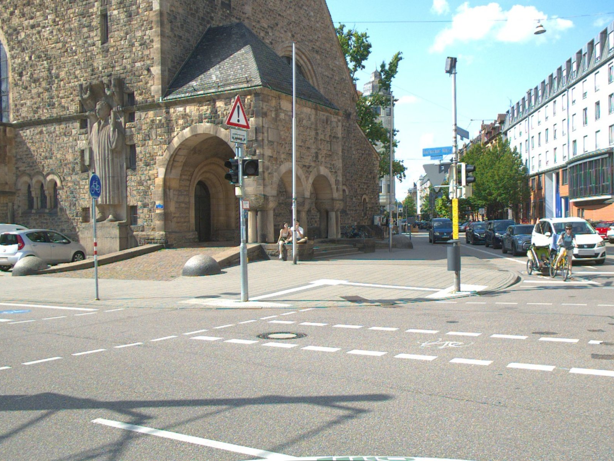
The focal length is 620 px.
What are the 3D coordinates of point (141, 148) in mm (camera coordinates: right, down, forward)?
(-7612, -3579, 28792)

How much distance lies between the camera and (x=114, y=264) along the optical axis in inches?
962

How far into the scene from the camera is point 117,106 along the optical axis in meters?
29.6

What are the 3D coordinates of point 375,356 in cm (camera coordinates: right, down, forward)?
(85, 150, 770)

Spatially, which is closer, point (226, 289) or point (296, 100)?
point (226, 289)

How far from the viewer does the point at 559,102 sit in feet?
239

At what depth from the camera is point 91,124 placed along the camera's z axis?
99.6 feet

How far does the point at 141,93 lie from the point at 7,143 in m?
9.23

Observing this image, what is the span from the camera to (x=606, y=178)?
5701 cm

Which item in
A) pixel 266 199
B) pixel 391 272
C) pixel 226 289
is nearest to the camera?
pixel 226 289

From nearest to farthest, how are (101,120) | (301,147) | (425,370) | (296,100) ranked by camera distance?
(425,370) < (296,100) < (301,147) < (101,120)

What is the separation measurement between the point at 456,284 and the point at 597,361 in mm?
9191

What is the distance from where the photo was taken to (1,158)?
3263 cm

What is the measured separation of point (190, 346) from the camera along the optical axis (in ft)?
28.3

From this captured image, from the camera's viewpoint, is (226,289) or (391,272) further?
(391,272)

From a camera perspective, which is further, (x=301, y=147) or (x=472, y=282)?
(x=301, y=147)

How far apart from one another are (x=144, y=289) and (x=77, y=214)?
15879 mm

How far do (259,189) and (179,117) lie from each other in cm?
529

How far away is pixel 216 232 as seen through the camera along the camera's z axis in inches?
1272

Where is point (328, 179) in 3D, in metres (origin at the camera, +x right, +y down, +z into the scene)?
(1.05, -2.35, 30.24)

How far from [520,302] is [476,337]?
16.2 ft

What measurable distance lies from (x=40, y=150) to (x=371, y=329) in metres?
27.5

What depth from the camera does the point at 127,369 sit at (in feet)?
23.5
